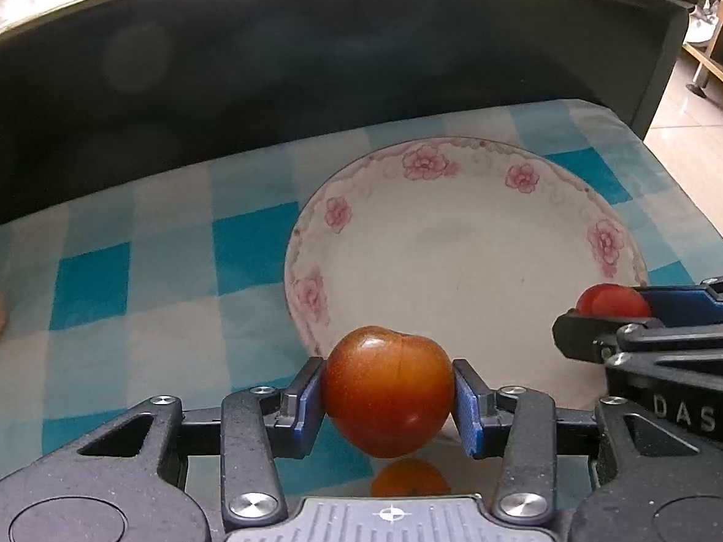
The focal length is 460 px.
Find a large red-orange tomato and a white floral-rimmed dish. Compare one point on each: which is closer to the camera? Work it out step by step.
Large red-orange tomato: at (387, 390), depth: about 12.3 cm
White floral-rimmed dish: at (465, 244), depth: about 25.5 cm
Compare the depths: 12.3 < 25.5
Closer to the camera: large red-orange tomato
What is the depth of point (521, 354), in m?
0.215
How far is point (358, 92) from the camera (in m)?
0.290
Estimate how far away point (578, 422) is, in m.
0.094
